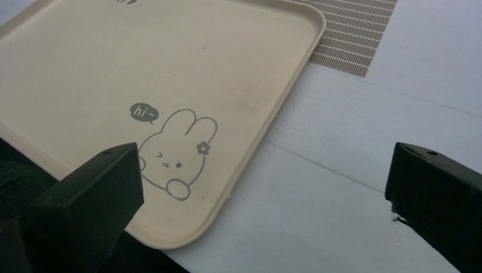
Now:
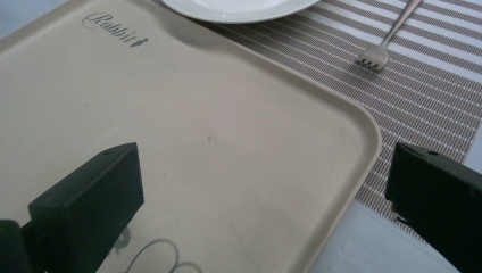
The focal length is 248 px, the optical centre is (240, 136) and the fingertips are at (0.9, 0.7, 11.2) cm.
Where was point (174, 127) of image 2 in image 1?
[176, 46]
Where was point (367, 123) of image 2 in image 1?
[316, 16]
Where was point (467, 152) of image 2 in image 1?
[390, 16]
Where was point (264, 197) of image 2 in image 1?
[250, 72]
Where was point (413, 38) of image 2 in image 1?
out of view
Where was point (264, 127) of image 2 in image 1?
[243, 35]
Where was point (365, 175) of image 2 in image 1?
[313, 47]
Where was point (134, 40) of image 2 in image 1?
out of view
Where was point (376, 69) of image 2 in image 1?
out of view
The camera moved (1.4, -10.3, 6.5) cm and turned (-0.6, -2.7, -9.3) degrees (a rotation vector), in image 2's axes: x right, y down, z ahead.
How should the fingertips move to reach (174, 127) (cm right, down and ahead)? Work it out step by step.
In image 1: (176, 46)
Lens distortion: small
Without the rotation = (176, 46) rotated by (0.6, 2.7, 9.3) degrees = (203, 36)
Disparity in y = 36 − 127 = -91 px
Pixels from centre = 36 − 136 = -100 px
Depth = (focal length × move down − pixels from centre × move ahead) ÷ disparity = (248 × (-10.3) − (-100) × 6.5) ÷ (-91) = (-2554.4 − (-650)) ÷ (-91) = -1904.4 ÷ (-91) = 20.9 cm
Right of the camera = (x − centre x) × depth ÷ focal length = (174 − 240) × 20.9 ÷ 248 = -5.6 cm
Down from the camera = (y − centre y) × depth ÷ focal length = (127 − 136) × 20.9 ÷ 248 = -0.8 cm
From the fingertips = (right, down, depth) − fingertips = (-5.6, -0.8, 20.9) − (0.9, 0.7, 11.2) = (-6.5, -1.5, 9.7) cm
Between the fingers? no
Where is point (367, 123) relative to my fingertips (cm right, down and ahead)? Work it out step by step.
In image 1: (316, 16)
Lens distortion: small
Without the rotation = (316, 16) rotated by (0.6, 2.7, 9.3) degrees = (349, 26)
Disparity in y = 26 − 123 = -97 px
Pixels from centre = 26 − 136 = -110 px
Depth = (focal length × move down − pixels from centre × move ahead) ÷ disparity = (248 × (-10.3) − (-110) × 6.5) ÷ (-97) = (-2554.4 − (-715)) ÷ (-97) = -1839.4 ÷ (-97) = 19.0 cm
Right of the camera = (x − centre x) × depth ÷ focal length = (367 − 240) × 19.0 ÷ 248 = 9.7 cm
Down from the camera = (y − centre y) × depth ÷ focal length = (123 − 136) × 19.0 ÷ 248 = -1.0 cm
From the fingertips = (right, down, depth) − fingertips = (9.7, -1.0, 19.0) − (0.9, 0.7, 11.2) = (8.8, -1.7, 7.8) cm
Between the fingers? no
